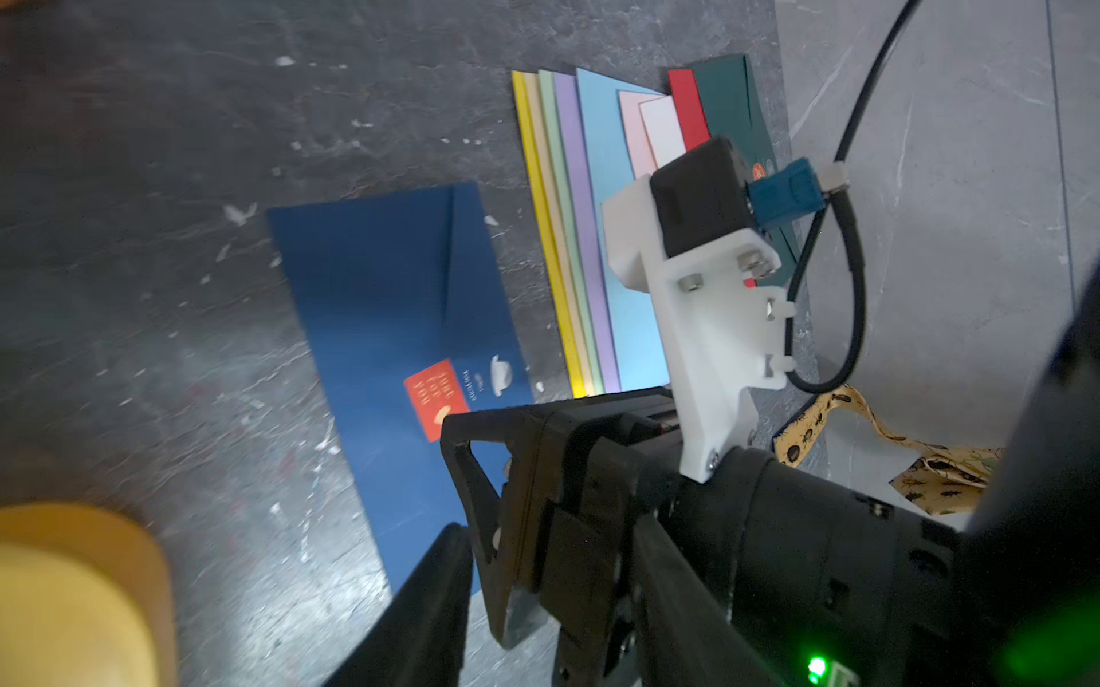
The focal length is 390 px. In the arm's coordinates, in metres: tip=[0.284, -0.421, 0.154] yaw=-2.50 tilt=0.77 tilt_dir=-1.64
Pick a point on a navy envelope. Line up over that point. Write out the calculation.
Navy envelope: pixel (391, 261)
Going straight down, the gripper lands at: (549, 545)
Gap right in the picture ≈ -0.015 m
Gap up in the picture ≈ 0.095 m
Picture right, in the arm's axes = (cos(yaw), sin(yaw)) = (cos(-2.50), sin(-2.50)) = (-0.801, -0.598)
Picture up, in the arm's axes = (-sin(yaw), cos(yaw)) = (0.598, -0.801)
Move = gap right × picture right + gap up × picture up = -0.015 × (-0.801, -0.598) + 0.095 × (0.598, -0.801) = (0.069, -0.067) m
New position = tip + move = (0.284, -0.421) + (0.069, -0.067) = (0.353, -0.488) m
Length of the move = √(0.069² + (-0.067)²) = 0.096 m
Lined up already (within 0.02 m)? 0.096 ≥ 0.02, so no
